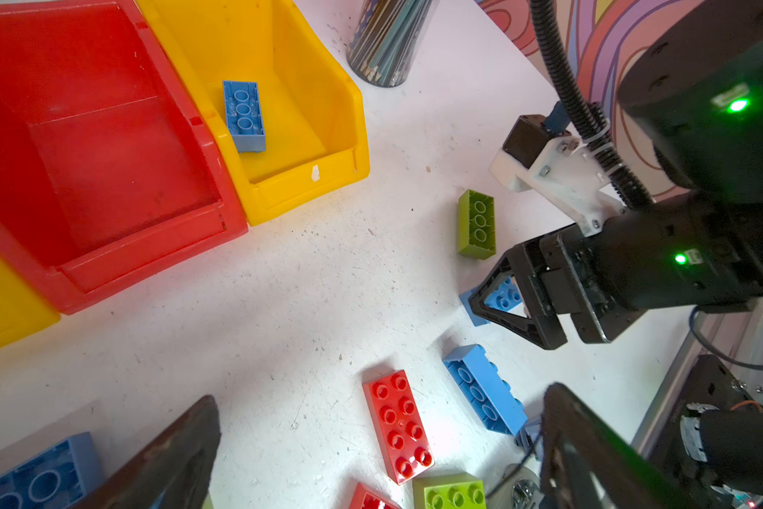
* **axial distance tip to the green brick @ [475, 218]:** 21.4 centimeters
* **axial distance tip to the yellow container @ [225, 39]:** 26.2 centimeters
* **axial distance tip to the blue brick @ [242, 105]:** 23.4 centimeters
* **axial distance tip to the red container @ [87, 169]:** 17.8 centimeters
* **the green brick @ [475, 218] horizontal offset from tool tip:** right: 12.5 centimeters
